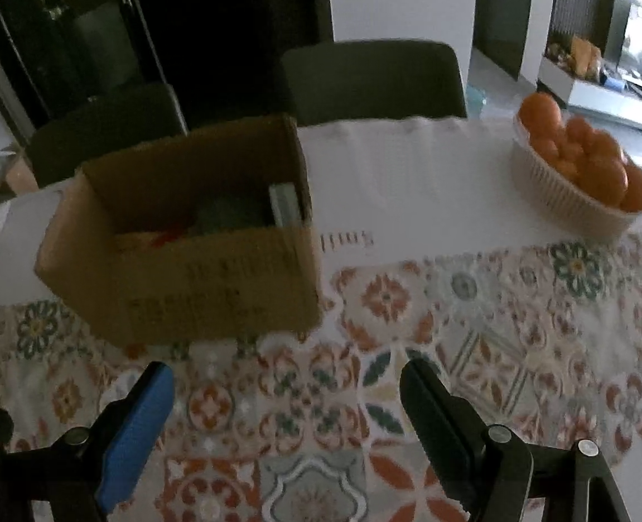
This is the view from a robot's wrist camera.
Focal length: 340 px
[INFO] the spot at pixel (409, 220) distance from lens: 42 cm.
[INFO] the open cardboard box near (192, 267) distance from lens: 23 cm.
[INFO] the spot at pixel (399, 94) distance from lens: 58 cm.
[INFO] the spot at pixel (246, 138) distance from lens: 31 cm.
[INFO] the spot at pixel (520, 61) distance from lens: 213 cm.
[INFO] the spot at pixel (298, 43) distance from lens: 127 cm.
